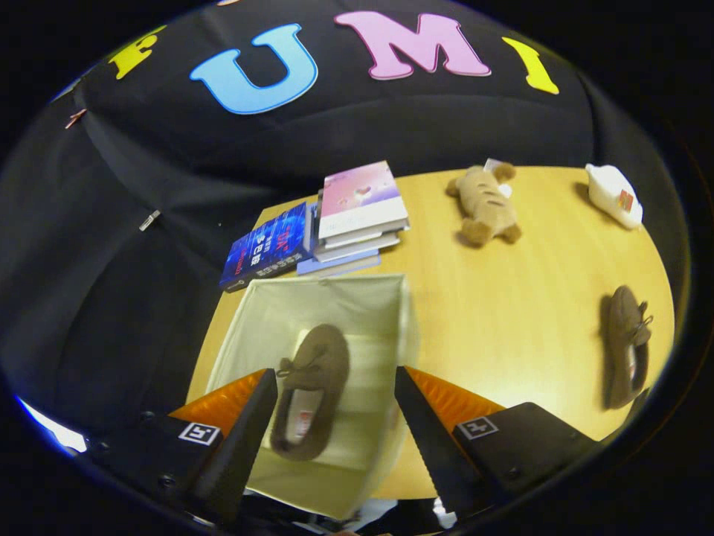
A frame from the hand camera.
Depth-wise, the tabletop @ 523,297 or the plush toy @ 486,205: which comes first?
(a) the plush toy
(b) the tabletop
b
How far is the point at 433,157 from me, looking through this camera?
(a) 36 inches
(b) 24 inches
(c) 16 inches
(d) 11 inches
b
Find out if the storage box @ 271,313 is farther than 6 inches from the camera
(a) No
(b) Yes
b
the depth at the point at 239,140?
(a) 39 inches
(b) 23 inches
b
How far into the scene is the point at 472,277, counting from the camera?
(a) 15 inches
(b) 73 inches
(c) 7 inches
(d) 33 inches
a
